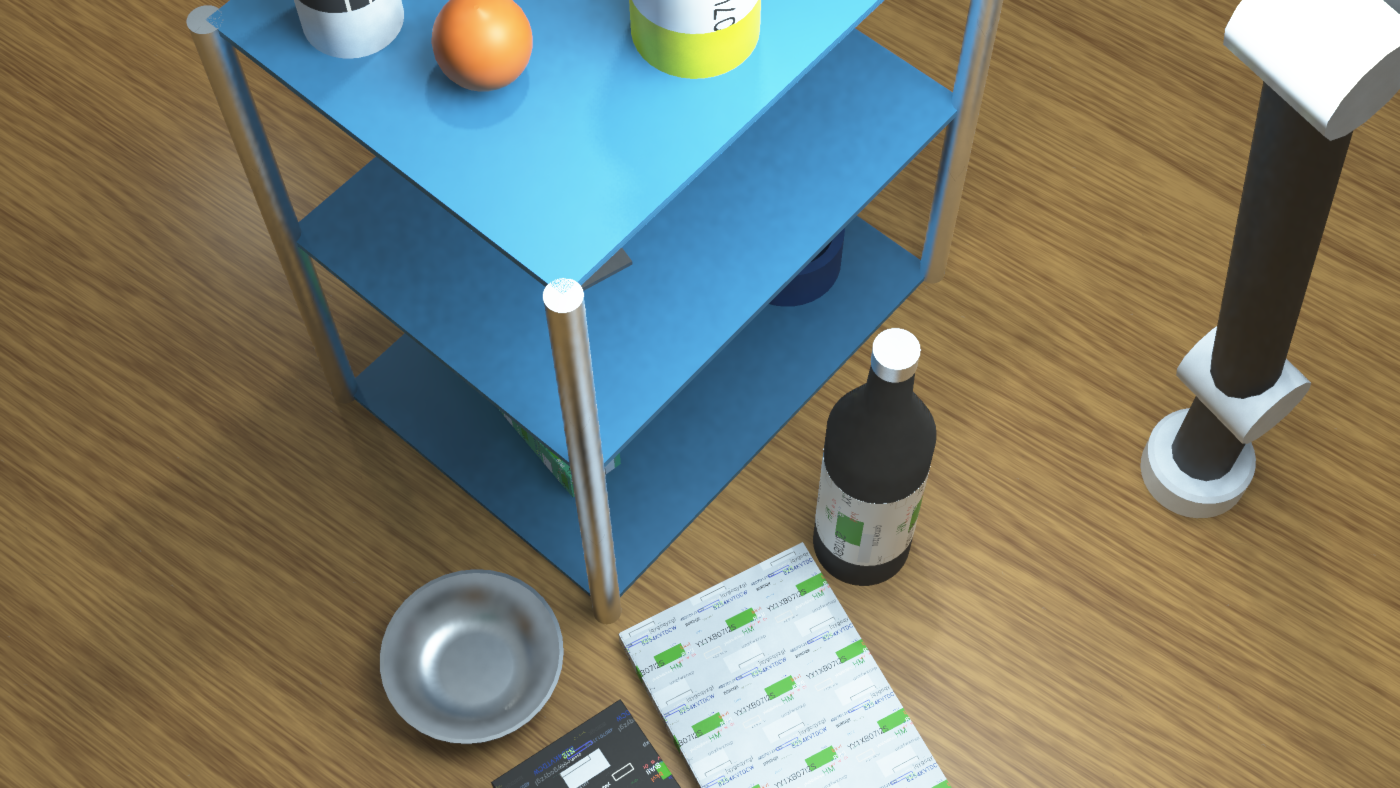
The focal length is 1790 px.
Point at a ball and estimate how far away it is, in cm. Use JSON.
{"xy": [482, 43], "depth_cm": 98.5}
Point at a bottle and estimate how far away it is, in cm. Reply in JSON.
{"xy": [874, 468], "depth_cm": 120.9}
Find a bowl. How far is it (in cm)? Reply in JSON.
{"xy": [471, 656], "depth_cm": 134.9}
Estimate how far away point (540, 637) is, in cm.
134.5
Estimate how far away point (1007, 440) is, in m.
1.44
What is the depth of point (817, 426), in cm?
144.5
